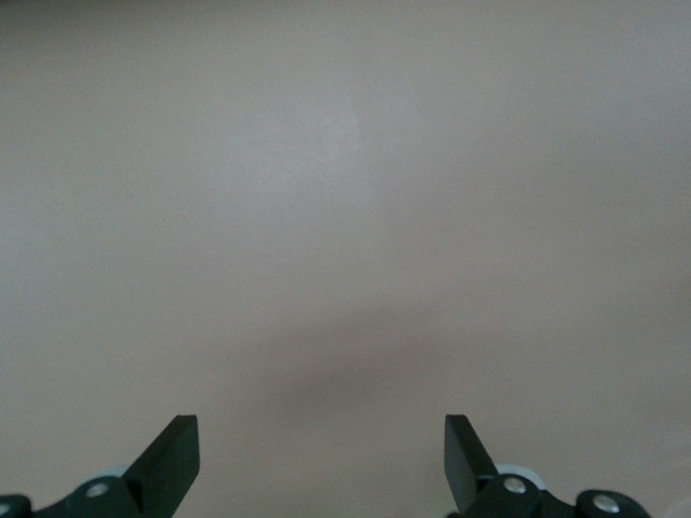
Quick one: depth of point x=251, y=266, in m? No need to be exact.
about 0.59 m

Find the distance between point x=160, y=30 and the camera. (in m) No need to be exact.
about 0.57 m

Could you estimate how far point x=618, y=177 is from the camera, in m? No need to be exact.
about 0.59 m

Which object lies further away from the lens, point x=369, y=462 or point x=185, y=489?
point x=369, y=462

